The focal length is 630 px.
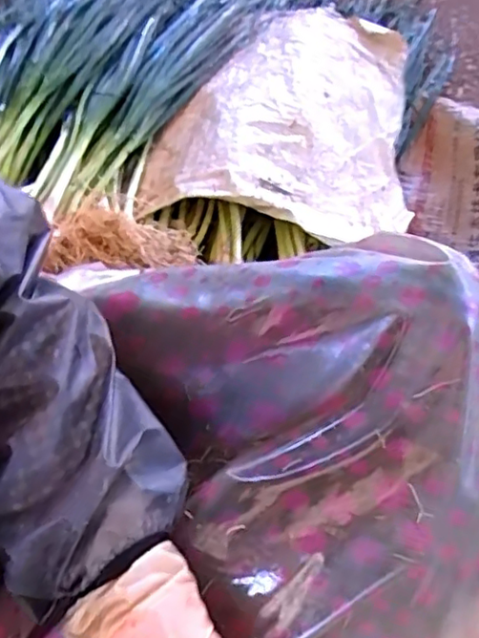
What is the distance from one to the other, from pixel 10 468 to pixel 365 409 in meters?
0.186

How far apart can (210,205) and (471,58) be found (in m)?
0.671

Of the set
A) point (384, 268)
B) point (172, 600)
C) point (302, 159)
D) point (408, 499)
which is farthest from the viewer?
point (302, 159)

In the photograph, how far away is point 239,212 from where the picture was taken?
740 millimetres

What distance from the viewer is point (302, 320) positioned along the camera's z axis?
14.61 inches

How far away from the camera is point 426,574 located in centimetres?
33.1

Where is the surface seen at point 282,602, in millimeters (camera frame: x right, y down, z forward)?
(23, 148, 329)

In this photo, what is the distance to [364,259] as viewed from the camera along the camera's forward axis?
38.7 centimetres

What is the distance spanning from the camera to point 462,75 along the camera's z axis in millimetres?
1089

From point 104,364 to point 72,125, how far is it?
54.5 cm

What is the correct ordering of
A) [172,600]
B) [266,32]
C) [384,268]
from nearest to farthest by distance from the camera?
[172,600] < [384,268] < [266,32]

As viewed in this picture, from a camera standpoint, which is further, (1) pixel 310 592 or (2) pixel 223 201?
(2) pixel 223 201

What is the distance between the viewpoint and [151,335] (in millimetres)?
409

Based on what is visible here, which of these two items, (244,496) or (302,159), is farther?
(302,159)

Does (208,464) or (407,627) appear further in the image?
(208,464)

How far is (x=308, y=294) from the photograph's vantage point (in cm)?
37.6

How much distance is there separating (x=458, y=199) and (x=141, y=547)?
2.488ft

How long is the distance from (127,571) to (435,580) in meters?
0.163

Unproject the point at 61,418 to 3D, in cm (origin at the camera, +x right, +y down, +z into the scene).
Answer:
(-8.8, 5.0, 31.5)

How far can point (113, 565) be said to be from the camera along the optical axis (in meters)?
0.303

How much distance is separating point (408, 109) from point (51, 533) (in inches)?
35.08

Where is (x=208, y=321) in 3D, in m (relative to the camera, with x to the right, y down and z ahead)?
(-0.019, 0.001, 0.393)

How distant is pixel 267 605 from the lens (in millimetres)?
329
